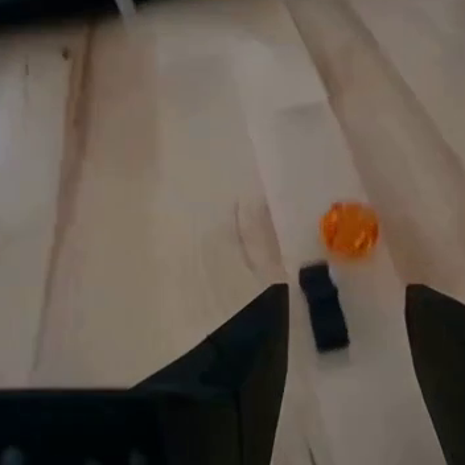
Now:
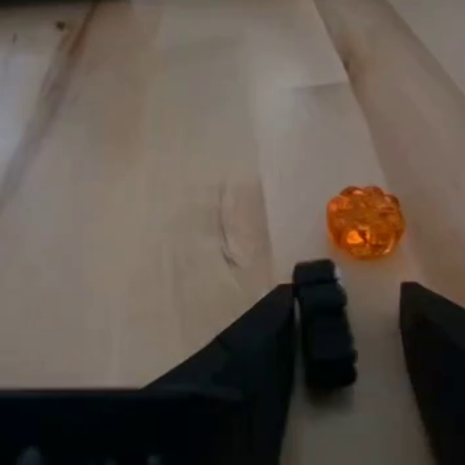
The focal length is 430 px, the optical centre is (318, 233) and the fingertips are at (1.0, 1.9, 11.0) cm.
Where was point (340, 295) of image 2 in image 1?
[333, 288]
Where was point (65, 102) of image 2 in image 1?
[90, 133]
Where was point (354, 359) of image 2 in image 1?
[347, 331]
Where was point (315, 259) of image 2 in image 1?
[314, 262]
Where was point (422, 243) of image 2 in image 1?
[393, 242]
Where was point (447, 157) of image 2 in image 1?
[410, 166]
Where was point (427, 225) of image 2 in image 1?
[396, 226]
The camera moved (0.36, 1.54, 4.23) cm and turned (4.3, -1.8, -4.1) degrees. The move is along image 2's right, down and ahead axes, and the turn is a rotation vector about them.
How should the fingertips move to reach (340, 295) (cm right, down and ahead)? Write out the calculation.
Match in image 1: (333, 288)
Lens distortion: small
Corrected for the turn = (333, 288) rotated by (-4.3, 1.8, 4.1) degrees = (342, 323)
Shift in y = 323 - 295 = 28 px
Pixels from centre = 323 - 233 = 90 px
Depth = (focal length · move down - pixels from centre · move ahead) / shift = (430 · 1.54 - 90 · 4.23) / 28 = (662.2 - 380.7) / 28 = 281.5 / 28 = 10.1 cm
Right of the camera = (x - centre x) · depth / focal length = (340 - 318) · 10.1 / 430 = 0.5 cm
Down from the camera = (y - centre y) · depth / focal length = (295 - 233) · 10.1 / 430 = 1.5 cm
From the fingertips = (right, down, depth) - fingertips = (0.5, 1.5, 10.1) - (1.0, 1.9, 11.0) = (-0.5, -0.4, -0.9) cm
Between the fingers? yes
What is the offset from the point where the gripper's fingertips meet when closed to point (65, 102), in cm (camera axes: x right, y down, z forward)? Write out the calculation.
Match in image 1: (90, 133)
Lens distortion: small
Corrected for the turn = (90, 133) rotated by (-4.3, 1.8, 4.1) degrees = (117, 153)
Shift in x = 117 - 65 = 52 px
Pixels from centre = 117 - 318 = -201 px
Depth = (focal length · move right - pixels from centre · move ahead) / shift = (430 · 0.36 - (-201) · 4.23) / 52 = (154.8 - (-850.23)) / 52 = 1005.03 / 52 = 19.3 cm
Right of the camera ≈ -11.6 cm
Down from the camera ≈ -5.9 cm
From the fingertips = (right, down, depth) - fingertips = (-11.6, -5.9, 19.3) - (1.0, 1.9, 11.0) = (-12.6, -7.8, 8.3) cm
Between the fingers? no
